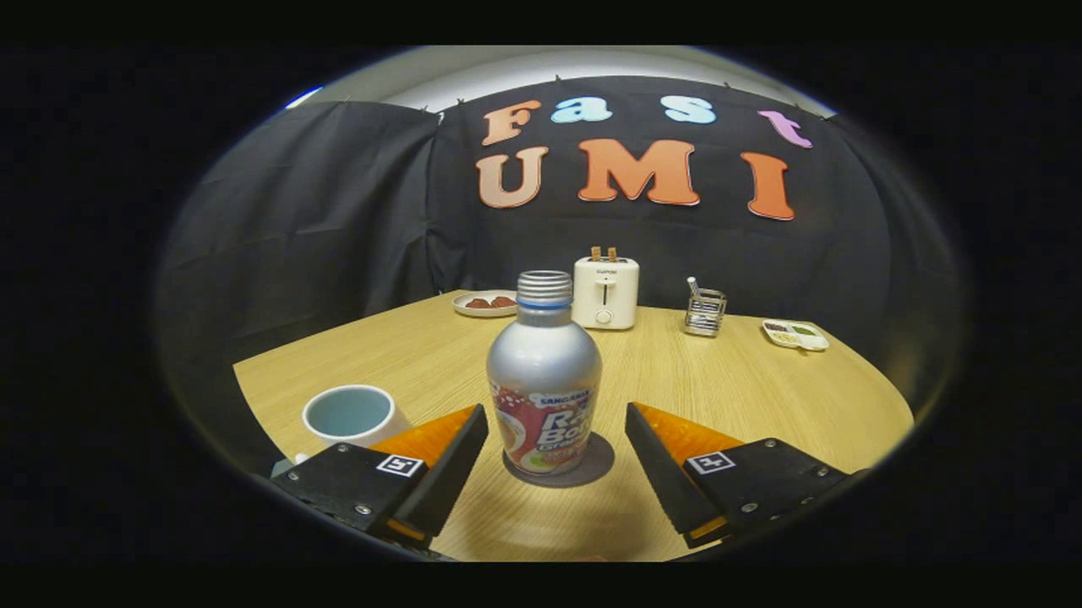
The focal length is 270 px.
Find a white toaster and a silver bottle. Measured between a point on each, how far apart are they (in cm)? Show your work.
White toaster: pixel (606, 291), depth ≈ 59.5 cm
Silver bottle: pixel (543, 380), depth ≈ 14.5 cm
Offset across the image ≈ 15.8 cm
Depth offset = 59.5 - 14.5 = 45.0 cm
Straight-line distance = √(offset across the image² + depth offset²) = √(15.8² + 45.0²) = 47.7 cm
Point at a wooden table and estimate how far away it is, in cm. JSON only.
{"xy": [744, 388], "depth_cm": 31.2}
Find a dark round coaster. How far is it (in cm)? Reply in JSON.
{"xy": [594, 467], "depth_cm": 20.5}
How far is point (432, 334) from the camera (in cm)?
57.1
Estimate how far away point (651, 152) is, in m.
0.663
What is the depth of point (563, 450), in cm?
17.6
